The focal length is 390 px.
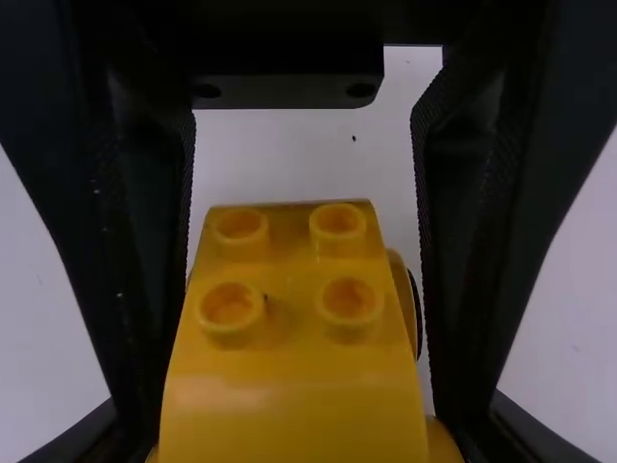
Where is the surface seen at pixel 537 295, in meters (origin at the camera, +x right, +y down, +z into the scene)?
(0.078, 0.022, 0.132)

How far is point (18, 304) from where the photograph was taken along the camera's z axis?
0.446ft

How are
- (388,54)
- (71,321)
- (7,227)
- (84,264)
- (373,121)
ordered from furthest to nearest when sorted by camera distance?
(388,54), (373,121), (7,227), (71,321), (84,264)

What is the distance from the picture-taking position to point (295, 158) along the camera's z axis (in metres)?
0.186

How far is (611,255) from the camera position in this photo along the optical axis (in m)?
0.142

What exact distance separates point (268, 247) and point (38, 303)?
112mm

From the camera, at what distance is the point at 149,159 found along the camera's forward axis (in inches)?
3.35

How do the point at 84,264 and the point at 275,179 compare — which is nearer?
the point at 84,264

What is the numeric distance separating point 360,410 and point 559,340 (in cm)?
10.0

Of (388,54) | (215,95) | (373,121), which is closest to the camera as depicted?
(215,95)

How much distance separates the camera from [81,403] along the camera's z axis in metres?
0.113

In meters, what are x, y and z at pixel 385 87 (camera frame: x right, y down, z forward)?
(0.045, -0.083, 0.227)

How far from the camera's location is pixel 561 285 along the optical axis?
134mm

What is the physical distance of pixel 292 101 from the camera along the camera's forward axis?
11.6 cm

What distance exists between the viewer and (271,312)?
0.061 meters

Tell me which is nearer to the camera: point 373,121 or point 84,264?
point 84,264

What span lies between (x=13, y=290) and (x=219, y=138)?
0.110 meters

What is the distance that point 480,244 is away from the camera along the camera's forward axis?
63 mm

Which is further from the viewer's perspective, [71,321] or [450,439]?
[71,321]

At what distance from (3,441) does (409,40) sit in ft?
0.495

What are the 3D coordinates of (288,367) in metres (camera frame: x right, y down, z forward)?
(-0.003, 0.019, 0.054)

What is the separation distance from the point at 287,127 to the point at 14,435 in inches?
6.42
